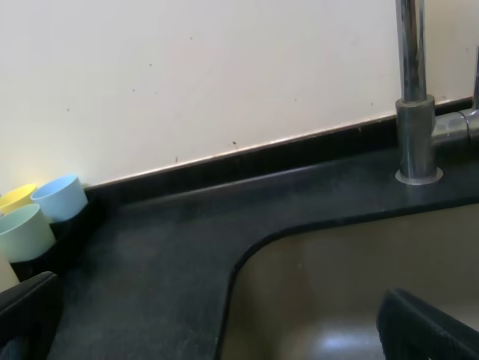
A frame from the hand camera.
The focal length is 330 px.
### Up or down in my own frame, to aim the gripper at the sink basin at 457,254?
The gripper should go down.

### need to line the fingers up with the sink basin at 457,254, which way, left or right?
Right, no doubt.

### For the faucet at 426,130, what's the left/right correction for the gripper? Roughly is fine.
Estimate: 9 in right.

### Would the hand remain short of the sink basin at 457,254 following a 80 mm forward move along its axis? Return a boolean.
True

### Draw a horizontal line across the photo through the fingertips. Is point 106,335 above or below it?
In the photo, point 106,335 is below the fingertips.

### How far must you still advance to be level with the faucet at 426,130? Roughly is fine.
About 11 in, forward only.

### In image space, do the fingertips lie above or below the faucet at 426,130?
The fingertips appear below the faucet at 426,130 in the image.

